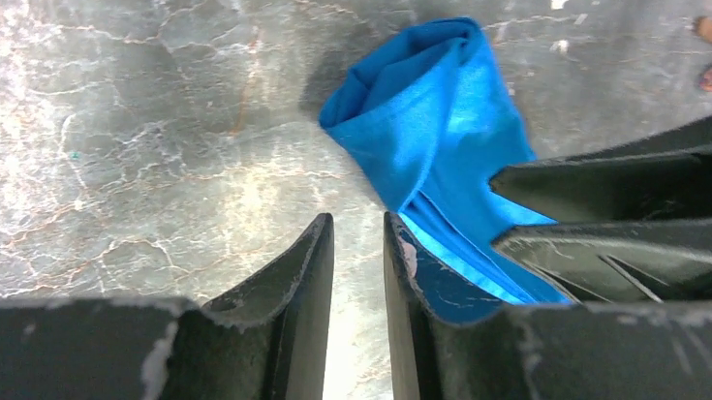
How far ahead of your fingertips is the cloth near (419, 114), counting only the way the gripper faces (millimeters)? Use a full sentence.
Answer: The gripper's remaining advance to be level with the cloth near (419, 114) is 36 mm.
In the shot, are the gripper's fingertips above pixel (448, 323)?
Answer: Yes.
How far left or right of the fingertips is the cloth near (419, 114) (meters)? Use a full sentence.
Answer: To line the gripper up with the cloth near (419, 114), it needs to move 0.024 m to the right.
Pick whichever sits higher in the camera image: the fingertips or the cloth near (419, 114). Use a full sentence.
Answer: In the camera image, the cloth near (419, 114) appears higher than the fingertips.
